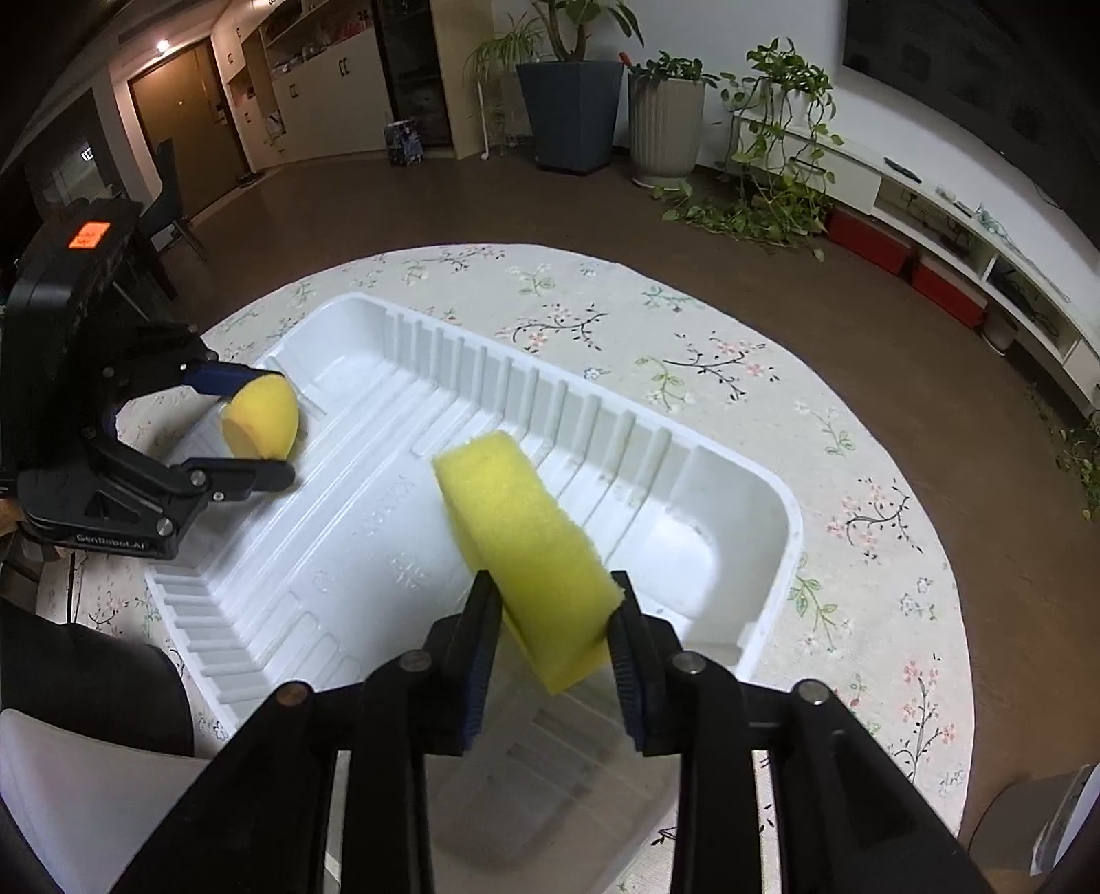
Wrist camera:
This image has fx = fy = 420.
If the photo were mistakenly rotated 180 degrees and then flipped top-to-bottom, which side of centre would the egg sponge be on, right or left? Right.
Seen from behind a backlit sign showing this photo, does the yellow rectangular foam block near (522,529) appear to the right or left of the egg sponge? Left.
